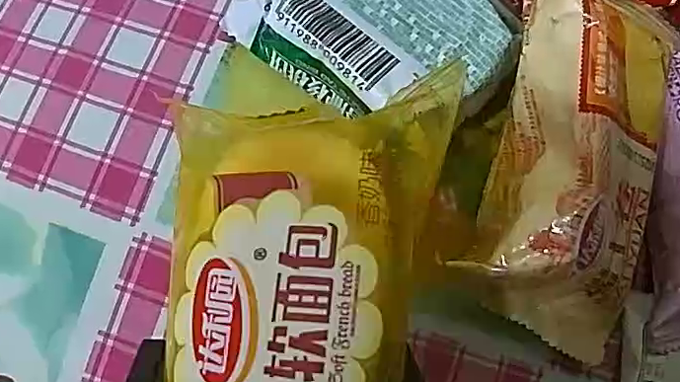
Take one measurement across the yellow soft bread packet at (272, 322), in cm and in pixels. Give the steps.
Actual size ≈ 3.9 cm
Opposite edges: (167, 315), (405, 332)
Apparent size = √((405 − 167)² + (332 − 315)²) = 239 px
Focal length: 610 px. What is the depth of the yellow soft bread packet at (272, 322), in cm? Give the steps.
Distance from the camera = focal length × actual size ÷ apparent size = 610 × 3.9 ÷ 239 = 10.0 cm
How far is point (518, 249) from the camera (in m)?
0.131
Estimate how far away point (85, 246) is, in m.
0.156
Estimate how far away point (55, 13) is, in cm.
17.2
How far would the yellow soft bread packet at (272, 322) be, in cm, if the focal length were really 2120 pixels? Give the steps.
Distance from the camera = focal length × actual size ÷ apparent size = 2120 × 3.9 ÷ 239 = 34.6 cm
